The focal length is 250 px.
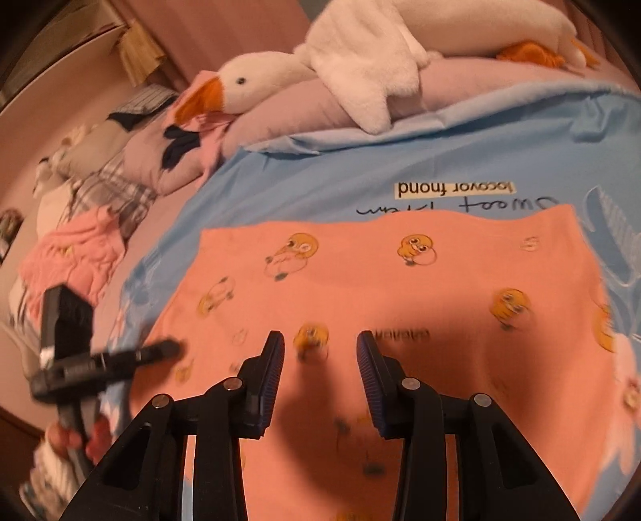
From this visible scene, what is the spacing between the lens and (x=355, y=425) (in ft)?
0.35

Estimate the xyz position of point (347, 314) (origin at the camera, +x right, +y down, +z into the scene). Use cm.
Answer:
(1.7, 2.3, 14.7)

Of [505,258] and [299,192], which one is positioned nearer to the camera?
[505,258]

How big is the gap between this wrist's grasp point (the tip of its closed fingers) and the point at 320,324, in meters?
0.02

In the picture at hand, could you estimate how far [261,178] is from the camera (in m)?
0.33

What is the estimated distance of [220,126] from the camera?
1.402ft

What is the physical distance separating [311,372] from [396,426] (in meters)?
0.08

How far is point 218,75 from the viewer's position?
337mm

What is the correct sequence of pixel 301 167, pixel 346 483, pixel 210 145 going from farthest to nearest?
pixel 210 145 → pixel 301 167 → pixel 346 483

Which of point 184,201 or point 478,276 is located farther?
point 184,201

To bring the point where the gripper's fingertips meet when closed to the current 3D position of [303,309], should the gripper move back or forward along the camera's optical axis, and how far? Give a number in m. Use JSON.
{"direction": "forward", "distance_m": 0.033}

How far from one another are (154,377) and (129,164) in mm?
764

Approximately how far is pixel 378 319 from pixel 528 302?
89 mm

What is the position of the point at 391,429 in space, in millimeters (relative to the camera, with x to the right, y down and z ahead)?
(22, 48, 65)

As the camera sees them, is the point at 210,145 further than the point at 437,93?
Yes

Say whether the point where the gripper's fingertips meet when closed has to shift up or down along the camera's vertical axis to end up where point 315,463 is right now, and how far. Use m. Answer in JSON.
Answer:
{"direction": "down", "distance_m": 0.061}

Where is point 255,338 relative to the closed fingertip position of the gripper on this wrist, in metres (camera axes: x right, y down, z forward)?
(-0.046, 0.007, 0.035)

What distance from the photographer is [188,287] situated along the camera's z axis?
23.6 cm

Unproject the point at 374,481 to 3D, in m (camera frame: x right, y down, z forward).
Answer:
(0.026, 0.098, 0.086)

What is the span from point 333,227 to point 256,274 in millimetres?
74

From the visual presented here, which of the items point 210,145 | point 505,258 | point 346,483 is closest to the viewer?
point 346,483

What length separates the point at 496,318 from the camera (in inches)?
4.11

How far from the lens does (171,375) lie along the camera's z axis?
17.7 cm

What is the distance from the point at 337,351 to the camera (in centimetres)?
13.6

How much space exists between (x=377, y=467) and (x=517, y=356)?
8.8cm

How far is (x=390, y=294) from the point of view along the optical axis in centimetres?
14.2

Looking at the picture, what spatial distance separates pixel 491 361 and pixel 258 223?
22.7 centimetres
